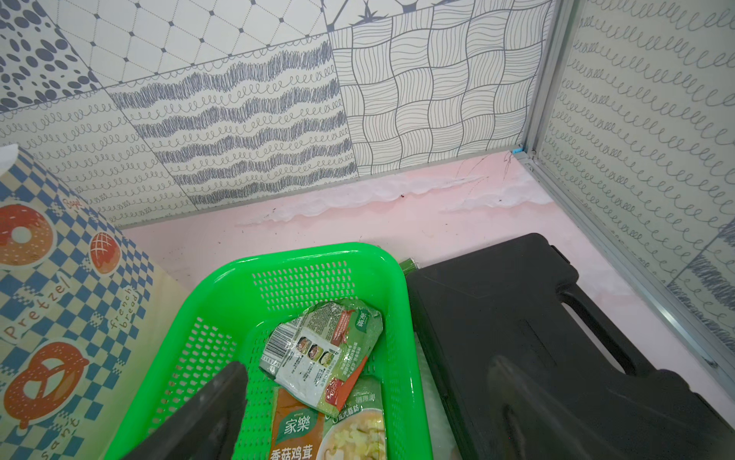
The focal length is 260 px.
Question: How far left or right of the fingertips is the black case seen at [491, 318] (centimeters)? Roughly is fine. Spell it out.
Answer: thirteen centimetres to the right

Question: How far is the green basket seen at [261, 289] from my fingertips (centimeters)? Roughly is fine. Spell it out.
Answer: thirty centimetres

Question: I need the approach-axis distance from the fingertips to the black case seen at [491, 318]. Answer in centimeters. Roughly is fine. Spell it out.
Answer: fourteen centimetres

